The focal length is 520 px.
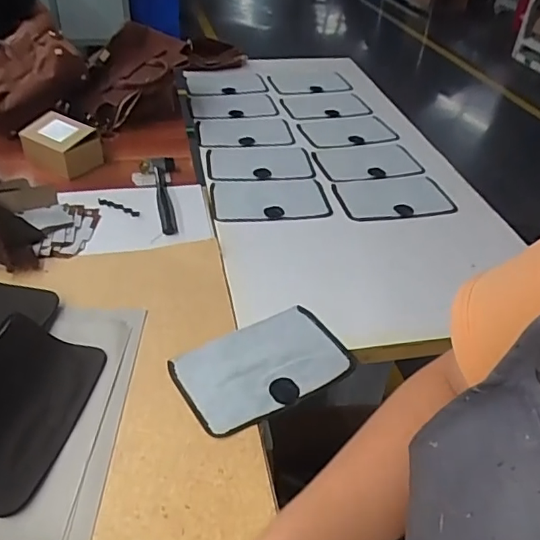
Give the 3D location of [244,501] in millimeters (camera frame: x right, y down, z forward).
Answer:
(-26, 241, 536)

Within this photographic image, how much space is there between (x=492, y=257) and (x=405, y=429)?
2.498 ft

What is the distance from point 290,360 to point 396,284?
40.2cm

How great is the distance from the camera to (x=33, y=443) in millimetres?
565

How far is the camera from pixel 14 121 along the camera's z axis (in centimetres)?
105.4

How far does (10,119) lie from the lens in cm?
104.7

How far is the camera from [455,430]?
0.841 feet

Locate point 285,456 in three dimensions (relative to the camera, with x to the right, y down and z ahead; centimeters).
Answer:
(3.4, 40.8, 113.0)

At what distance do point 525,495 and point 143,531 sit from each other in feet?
1.364

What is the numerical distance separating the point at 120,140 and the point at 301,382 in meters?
0.706

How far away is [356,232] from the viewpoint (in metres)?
0.942

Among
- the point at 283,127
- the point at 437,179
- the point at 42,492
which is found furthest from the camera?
the point at 283,127

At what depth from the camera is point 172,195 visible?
3.263 feet

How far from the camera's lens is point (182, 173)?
102.3cm

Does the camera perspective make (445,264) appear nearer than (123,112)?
Yes

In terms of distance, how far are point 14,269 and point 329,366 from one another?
48.8 cm

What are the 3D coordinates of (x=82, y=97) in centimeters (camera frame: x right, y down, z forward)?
(-41.6, -38.3, 114.7)

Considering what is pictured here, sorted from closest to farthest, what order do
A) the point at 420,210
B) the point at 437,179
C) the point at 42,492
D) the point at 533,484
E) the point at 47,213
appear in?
the point at 533,484 < the point at 42,492 < the point at 47,213 < the point at 420,210 < the point at 437,179

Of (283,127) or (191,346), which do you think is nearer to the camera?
(191,346)

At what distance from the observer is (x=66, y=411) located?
610mm

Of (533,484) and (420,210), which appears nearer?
(533,484)

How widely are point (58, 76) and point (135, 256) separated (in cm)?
54.3

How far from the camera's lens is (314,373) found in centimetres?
67.1
